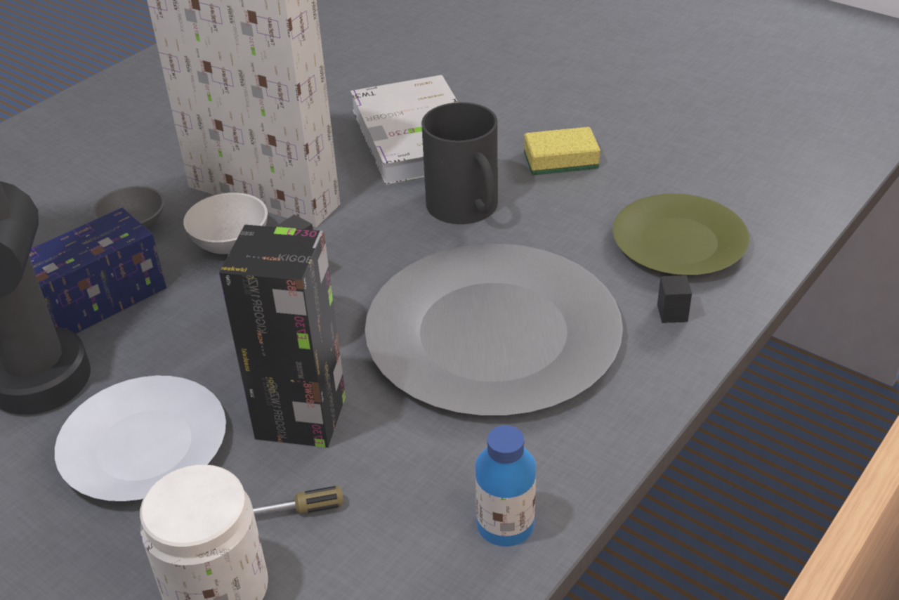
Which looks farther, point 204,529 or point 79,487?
point 79,487

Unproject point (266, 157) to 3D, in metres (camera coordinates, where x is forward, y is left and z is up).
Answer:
(1.268, 0.211, 0.165)

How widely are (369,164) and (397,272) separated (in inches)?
9.64

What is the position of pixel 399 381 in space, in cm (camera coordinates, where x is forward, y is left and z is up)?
(108.0, 4.9, -8.0)

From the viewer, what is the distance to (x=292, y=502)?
0.969 metres

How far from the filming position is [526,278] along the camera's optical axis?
3.954 feet

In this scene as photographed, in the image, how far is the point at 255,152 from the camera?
1273mm

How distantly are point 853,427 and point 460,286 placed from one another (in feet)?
3.499

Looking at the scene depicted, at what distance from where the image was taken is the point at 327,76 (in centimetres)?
157.6

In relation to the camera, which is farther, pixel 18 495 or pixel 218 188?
pixel 218 188

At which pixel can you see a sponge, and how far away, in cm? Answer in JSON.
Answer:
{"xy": [561, 150], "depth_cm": 135.8}

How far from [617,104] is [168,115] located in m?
0.614

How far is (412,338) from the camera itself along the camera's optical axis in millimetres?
1137

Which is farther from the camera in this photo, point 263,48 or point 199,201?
point 199,201

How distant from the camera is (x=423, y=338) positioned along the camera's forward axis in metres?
1.141

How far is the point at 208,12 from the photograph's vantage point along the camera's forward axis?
1.176m

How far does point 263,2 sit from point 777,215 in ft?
2.074

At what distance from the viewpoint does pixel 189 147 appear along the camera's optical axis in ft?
4.353

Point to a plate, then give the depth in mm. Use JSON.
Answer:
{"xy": [680, 234], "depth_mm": 1262}
